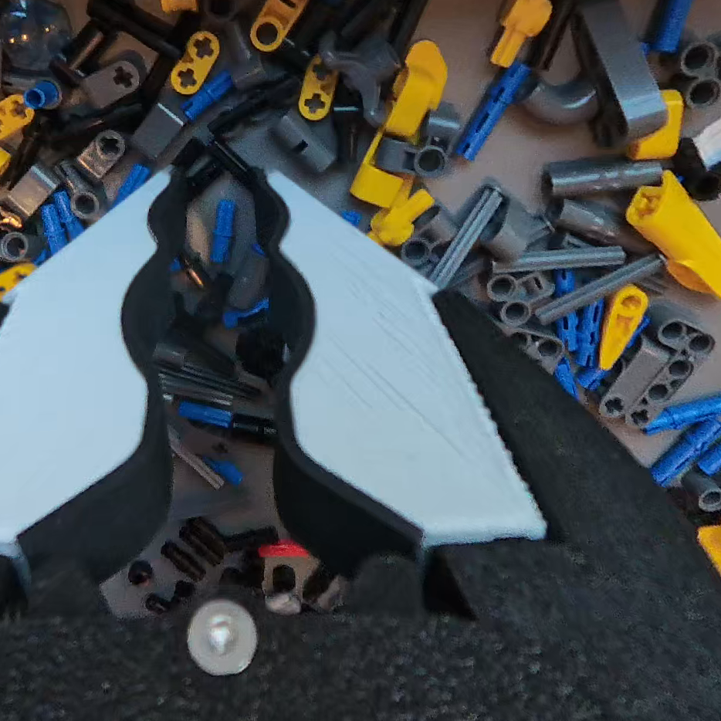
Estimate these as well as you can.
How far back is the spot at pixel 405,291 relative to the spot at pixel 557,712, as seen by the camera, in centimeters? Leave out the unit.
4.3

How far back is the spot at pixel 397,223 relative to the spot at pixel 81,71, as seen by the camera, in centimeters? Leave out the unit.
2.9

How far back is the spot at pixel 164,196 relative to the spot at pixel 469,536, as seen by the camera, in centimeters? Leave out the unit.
4.1

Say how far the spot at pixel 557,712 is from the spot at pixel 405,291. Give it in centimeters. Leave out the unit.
5.7

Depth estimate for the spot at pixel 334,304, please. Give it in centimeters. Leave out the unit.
9.6

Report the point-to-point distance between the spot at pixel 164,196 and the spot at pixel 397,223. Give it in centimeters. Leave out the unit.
6.1

